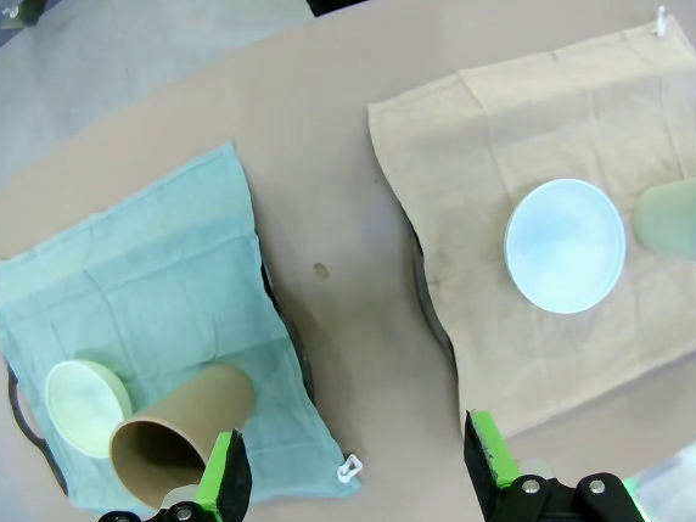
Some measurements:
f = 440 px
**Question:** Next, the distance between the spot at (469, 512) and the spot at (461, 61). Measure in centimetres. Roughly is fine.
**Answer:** 50 centimeters

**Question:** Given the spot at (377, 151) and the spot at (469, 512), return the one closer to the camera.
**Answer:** The spot at (377, 151)

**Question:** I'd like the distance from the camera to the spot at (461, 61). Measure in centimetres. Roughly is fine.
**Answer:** 39 centimeters

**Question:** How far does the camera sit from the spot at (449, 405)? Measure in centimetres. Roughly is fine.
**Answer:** 43 centimeters

